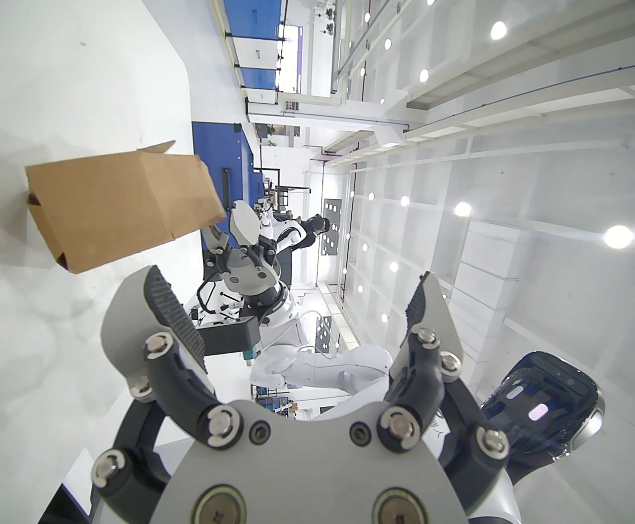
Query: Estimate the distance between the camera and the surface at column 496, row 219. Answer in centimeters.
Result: Roughly 377 centimetres.
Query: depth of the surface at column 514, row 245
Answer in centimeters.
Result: Roughly 355 centimetres from the viewpoint.
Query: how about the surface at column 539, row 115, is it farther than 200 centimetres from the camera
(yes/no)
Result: yes
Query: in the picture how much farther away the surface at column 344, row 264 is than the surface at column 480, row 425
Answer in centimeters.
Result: Close to 764 centimetres.
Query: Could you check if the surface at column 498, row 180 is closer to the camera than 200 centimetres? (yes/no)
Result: no
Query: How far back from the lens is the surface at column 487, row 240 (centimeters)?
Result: Estimated at 396 centimetres.
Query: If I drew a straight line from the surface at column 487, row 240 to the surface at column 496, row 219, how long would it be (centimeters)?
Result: ~38 centimetres
